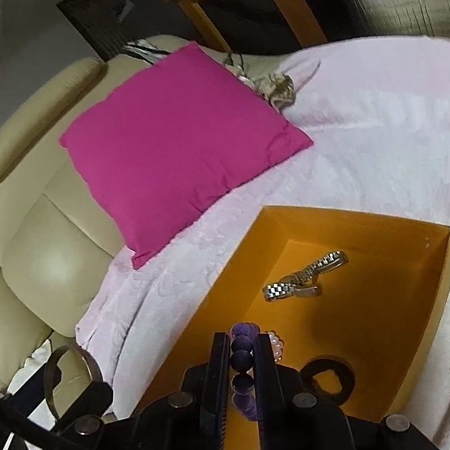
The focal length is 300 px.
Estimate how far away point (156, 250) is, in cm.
51.7
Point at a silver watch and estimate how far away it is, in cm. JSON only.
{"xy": [301, 281], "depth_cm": 29.3}
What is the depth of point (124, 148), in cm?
49.3
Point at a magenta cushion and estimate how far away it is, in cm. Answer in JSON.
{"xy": [178, 142], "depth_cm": 48.1}
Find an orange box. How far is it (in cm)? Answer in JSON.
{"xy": [441, 280], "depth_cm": 16.1}
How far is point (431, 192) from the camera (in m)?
0.277
